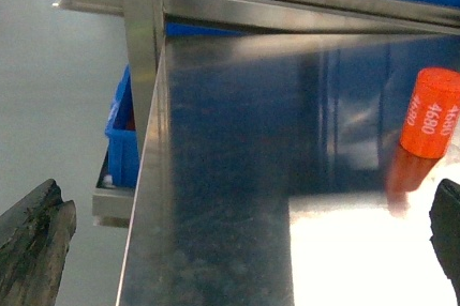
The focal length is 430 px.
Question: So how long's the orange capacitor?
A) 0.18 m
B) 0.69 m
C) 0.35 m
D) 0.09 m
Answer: D

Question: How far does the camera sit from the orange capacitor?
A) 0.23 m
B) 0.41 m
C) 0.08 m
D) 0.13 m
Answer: B

